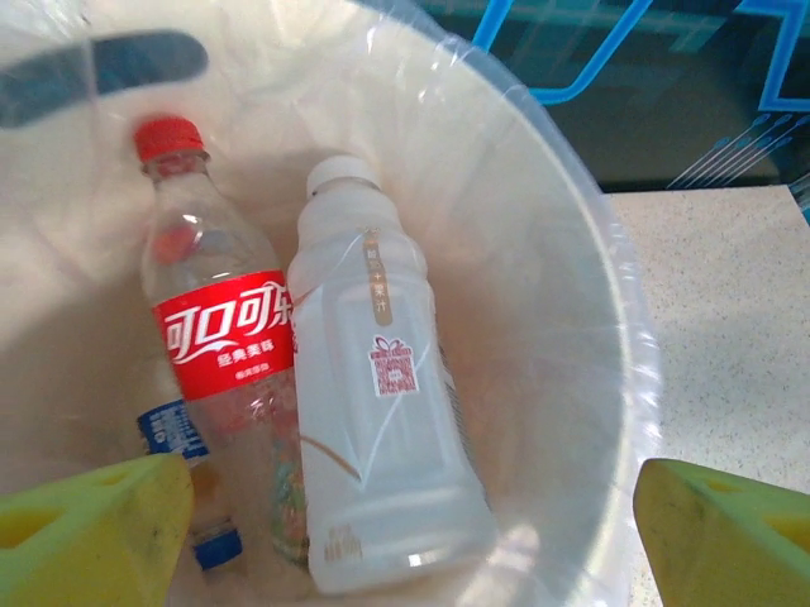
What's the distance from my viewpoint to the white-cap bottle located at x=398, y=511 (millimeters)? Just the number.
160
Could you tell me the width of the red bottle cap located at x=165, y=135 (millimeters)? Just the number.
18
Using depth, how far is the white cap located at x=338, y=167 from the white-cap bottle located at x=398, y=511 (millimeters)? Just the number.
173
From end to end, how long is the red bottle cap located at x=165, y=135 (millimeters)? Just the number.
28
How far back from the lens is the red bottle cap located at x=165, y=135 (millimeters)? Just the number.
229
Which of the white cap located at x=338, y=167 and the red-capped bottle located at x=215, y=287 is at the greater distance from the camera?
white cap
